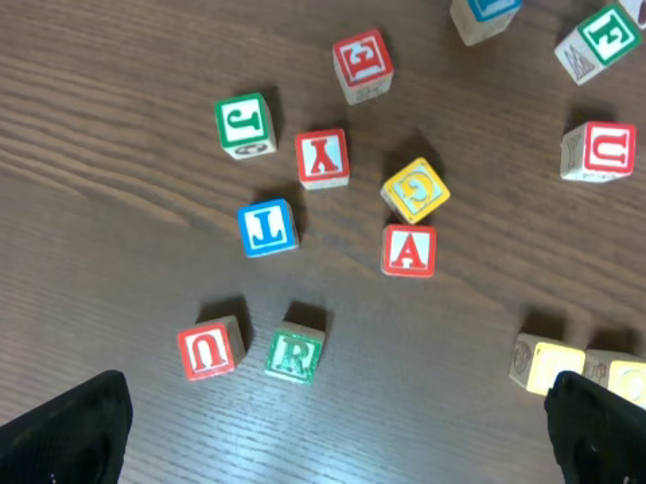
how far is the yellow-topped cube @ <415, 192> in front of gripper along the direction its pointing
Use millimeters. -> ~177 mm
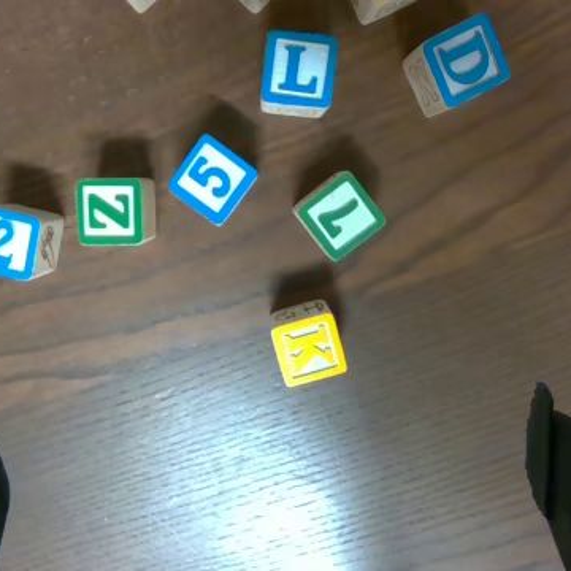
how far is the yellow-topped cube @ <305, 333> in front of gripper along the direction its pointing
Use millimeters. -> ~137 mm
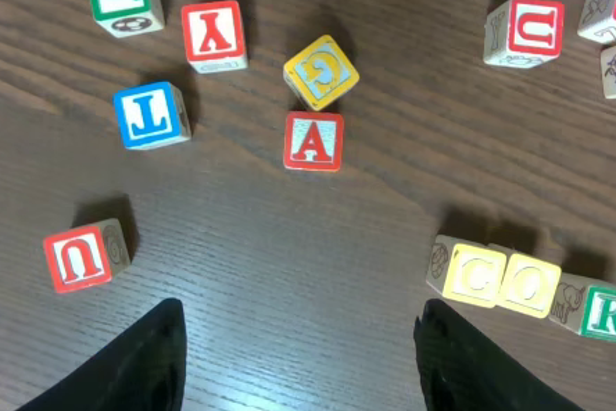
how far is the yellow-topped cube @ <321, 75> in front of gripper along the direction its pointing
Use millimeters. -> ~163 mm
